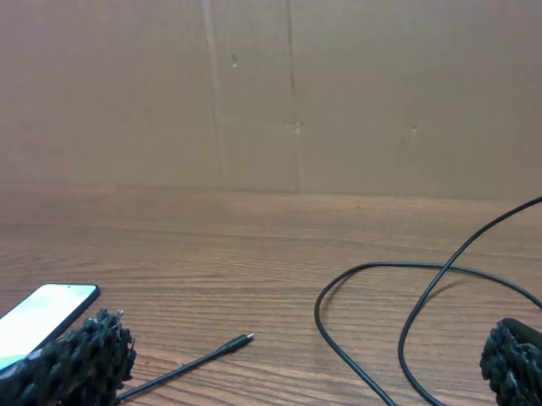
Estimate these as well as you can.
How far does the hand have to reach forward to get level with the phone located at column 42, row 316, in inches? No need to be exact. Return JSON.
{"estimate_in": 9}

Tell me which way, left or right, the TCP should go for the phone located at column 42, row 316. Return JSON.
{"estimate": "left"}

